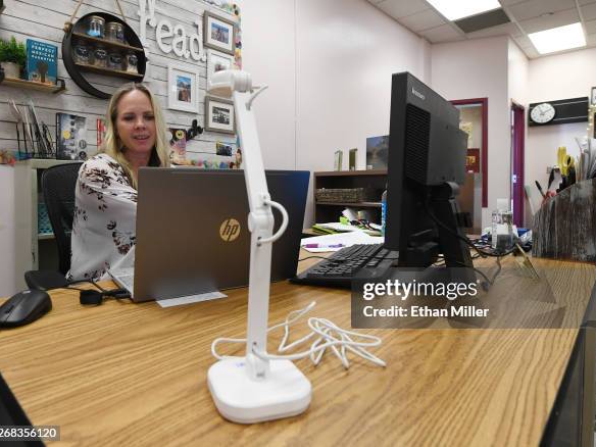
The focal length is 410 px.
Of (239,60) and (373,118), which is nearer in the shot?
(239,60)

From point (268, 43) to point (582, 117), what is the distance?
4546mm

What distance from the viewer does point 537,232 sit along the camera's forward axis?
1274mm

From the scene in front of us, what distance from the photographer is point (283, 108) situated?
310 cm

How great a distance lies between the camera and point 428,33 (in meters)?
4.82

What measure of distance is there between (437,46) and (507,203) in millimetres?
4508

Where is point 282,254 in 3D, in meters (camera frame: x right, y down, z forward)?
(-0.04, 0.07, 0.94)

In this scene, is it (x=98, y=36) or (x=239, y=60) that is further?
(x=239, y=60)

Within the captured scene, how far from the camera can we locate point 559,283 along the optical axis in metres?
0.95

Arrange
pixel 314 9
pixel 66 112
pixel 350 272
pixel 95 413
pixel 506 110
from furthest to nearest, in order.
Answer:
pixel 506 110, pixel 314 9, pixel 66 112, pixel 350 272, pixel 95 413

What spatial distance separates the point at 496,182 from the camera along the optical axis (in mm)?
4909

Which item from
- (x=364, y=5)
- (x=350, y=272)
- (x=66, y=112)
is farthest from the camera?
(x=364, y=5)

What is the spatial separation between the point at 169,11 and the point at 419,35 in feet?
11.5

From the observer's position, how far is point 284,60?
10.2 ft

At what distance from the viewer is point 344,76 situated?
3.73m

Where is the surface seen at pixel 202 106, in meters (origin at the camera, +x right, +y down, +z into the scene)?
(-0.60, -0.73, 2.56)

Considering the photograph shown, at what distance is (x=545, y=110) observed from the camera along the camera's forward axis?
5.61 m

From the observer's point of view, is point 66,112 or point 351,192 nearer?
point 66,112

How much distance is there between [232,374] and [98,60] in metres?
2.07

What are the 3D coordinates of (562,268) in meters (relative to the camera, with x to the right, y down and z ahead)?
(0.71, 0.12, 1.11)

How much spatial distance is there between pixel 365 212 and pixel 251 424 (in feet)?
8.49

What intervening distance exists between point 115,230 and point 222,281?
2.12 feet

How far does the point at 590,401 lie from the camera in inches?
27.8
